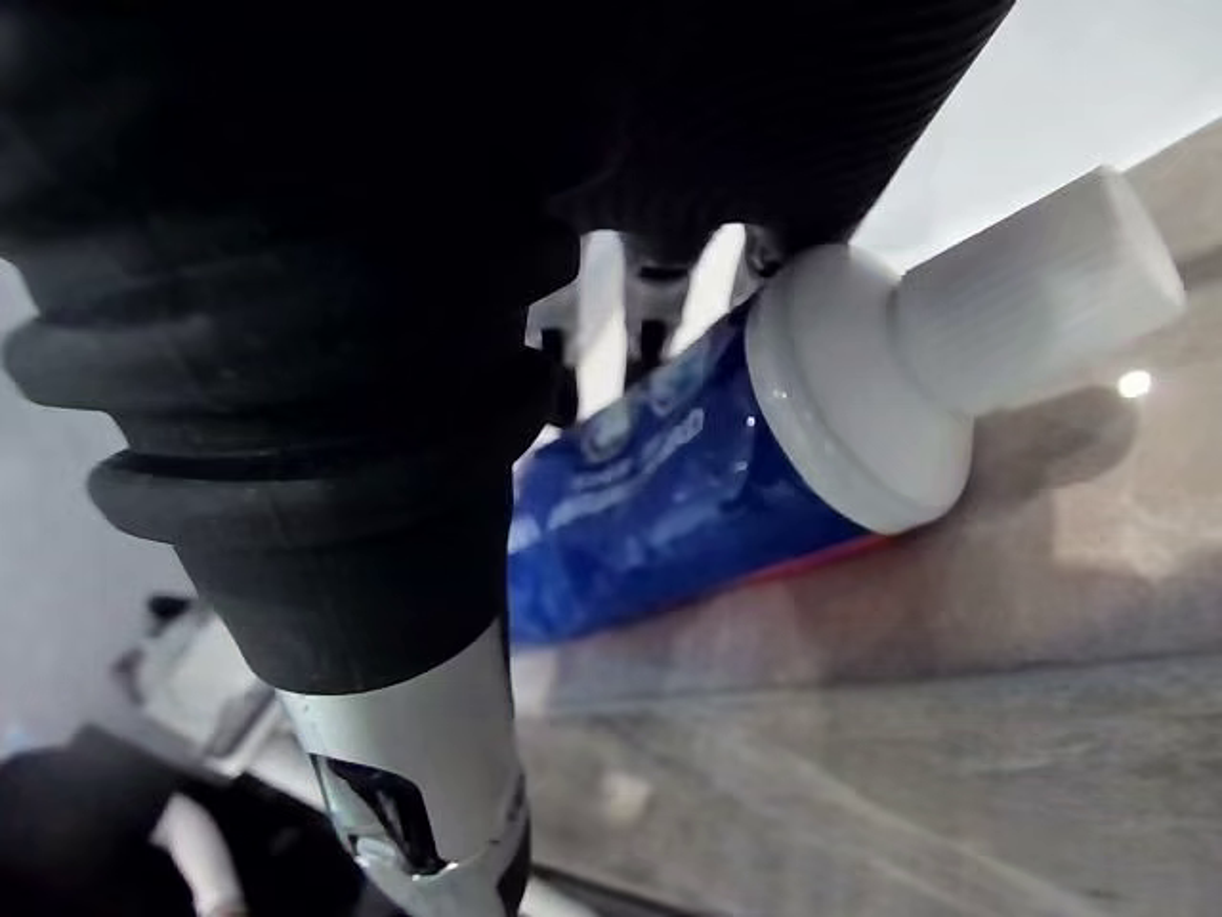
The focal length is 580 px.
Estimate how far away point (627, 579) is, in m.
0.135
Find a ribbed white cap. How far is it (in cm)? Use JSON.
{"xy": [1072, 277], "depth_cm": 7.6}
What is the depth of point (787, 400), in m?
0.088
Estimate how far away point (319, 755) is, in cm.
7.6
